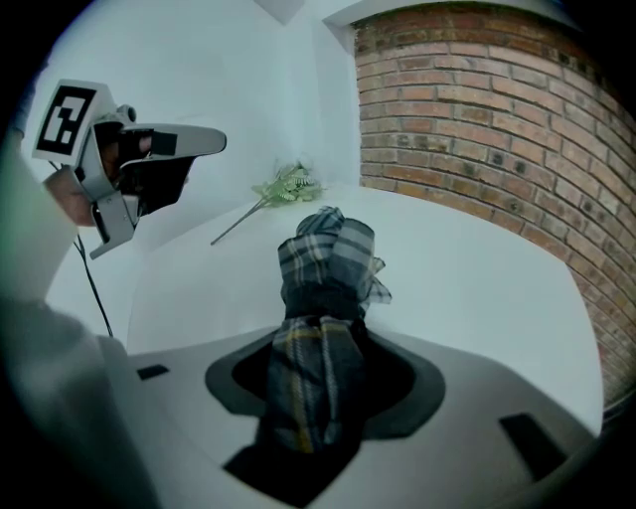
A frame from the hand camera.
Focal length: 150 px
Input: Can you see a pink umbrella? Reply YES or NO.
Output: NO
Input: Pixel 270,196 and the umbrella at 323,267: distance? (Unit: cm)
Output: A string stretched from pixel 270,196 to the umbrella at 323,267 would measure 26.7 cm.
